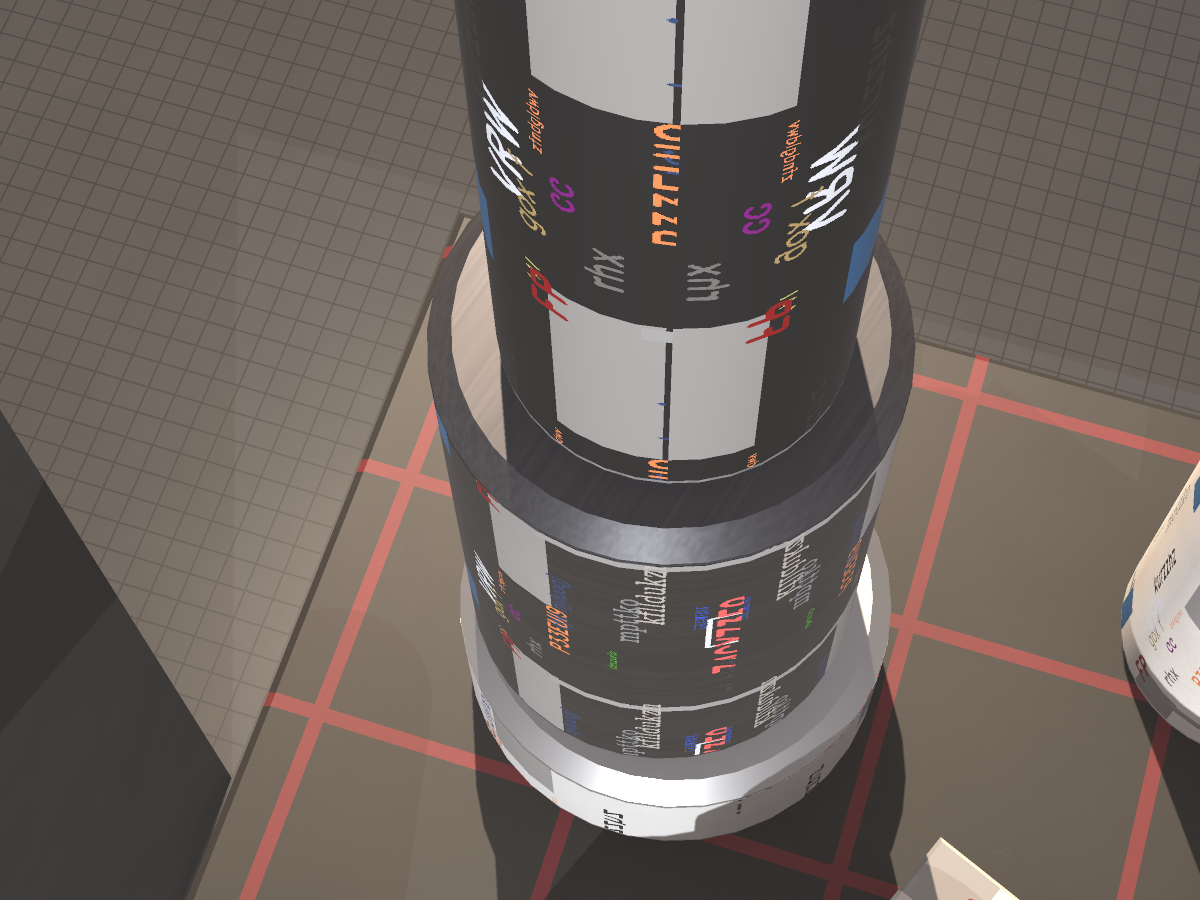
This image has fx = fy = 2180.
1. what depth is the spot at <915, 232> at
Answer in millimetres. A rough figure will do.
1345 millimeters
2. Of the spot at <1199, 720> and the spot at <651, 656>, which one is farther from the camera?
the spot at <1199, 720>
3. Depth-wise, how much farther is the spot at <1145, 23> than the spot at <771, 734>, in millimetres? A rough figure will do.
989 millimeters
